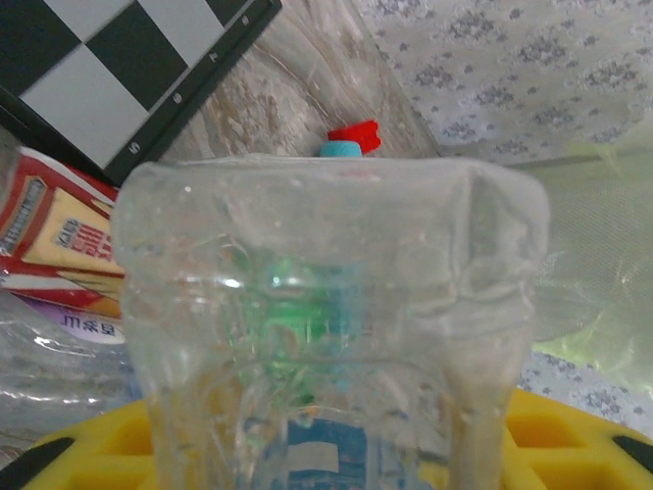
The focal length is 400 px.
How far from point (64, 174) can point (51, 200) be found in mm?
13

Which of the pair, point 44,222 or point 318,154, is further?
point 318,154

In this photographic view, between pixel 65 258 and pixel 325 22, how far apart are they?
336 mm

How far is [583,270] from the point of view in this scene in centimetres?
39.1

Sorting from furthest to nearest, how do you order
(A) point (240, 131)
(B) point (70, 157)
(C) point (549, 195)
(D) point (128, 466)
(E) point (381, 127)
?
(E) point (381, 127) > (C) point (549, 195) > (A) point (240, 131) > (B) point (70, 157) > (D) point (128, 466)

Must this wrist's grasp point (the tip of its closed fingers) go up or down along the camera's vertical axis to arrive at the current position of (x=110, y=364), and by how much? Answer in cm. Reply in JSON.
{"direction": "down", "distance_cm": 2.0}

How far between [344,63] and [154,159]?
0.275 metres

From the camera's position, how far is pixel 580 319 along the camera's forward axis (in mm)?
404

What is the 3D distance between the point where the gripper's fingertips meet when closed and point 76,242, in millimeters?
135

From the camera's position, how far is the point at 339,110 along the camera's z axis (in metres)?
0.412

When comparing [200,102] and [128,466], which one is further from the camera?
[200,102]

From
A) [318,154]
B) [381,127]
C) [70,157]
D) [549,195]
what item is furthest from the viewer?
[381,127]

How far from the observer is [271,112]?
0.335 metres

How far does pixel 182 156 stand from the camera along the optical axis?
26.8 centimetres

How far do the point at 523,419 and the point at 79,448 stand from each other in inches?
2.86

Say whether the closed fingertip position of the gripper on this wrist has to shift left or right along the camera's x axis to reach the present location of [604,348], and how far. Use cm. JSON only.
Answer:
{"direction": "right", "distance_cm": 27.2}

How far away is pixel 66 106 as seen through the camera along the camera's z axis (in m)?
0.176

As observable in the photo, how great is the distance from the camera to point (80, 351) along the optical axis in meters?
0.173

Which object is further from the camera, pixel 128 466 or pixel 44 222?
pixel 44 222

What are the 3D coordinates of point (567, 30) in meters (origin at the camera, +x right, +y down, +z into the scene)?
(0.250, -0.228, 0.419)

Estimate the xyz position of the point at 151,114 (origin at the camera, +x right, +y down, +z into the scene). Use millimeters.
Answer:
(-94, -68, 208)

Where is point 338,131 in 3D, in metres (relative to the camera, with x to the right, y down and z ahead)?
(0.007, -0.113, 0.396)

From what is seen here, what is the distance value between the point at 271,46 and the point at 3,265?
0.861 ft

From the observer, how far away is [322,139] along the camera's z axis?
39.1 cm

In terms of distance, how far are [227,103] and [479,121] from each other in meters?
0.417

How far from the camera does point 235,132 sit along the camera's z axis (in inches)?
11.97

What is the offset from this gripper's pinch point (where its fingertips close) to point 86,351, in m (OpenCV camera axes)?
(-0.110, 0.012, 0.083)
